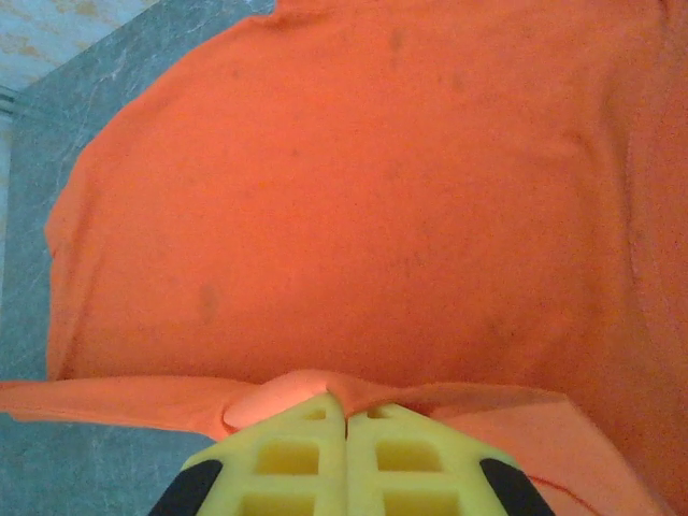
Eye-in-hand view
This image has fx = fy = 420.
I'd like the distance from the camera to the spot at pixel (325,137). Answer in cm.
Maybe 29.7 cm.
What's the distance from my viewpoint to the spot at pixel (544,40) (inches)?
8.8 in from the camera.
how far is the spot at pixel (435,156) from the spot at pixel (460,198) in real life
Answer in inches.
The distance is about 1.2 in.
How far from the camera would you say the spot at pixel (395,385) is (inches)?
10.0 in, roughly.
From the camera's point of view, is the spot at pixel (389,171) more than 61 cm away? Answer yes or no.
no
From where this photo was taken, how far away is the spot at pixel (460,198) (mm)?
242 mm.
